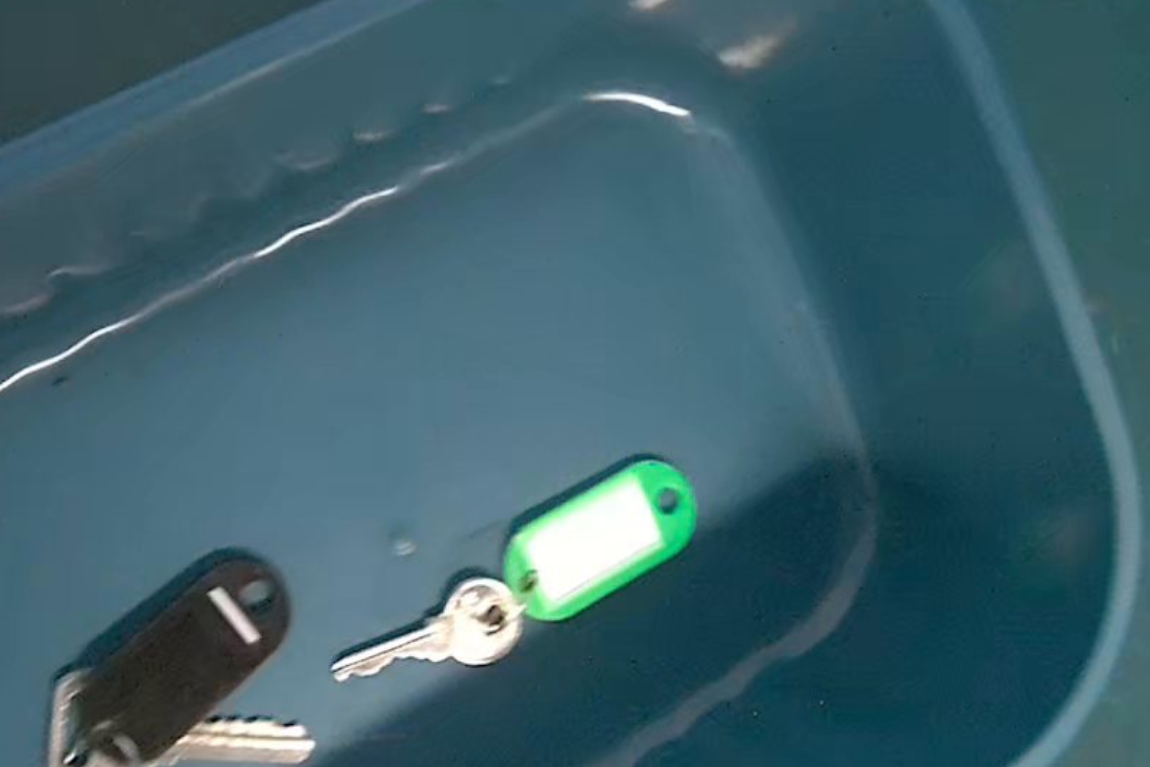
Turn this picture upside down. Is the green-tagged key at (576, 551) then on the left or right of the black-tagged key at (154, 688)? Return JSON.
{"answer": "left"}

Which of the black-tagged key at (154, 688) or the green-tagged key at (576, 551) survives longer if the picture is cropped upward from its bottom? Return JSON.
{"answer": "the green-tagged key"}

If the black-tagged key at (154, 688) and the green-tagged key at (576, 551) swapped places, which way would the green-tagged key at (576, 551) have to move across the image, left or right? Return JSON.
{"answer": "left"}

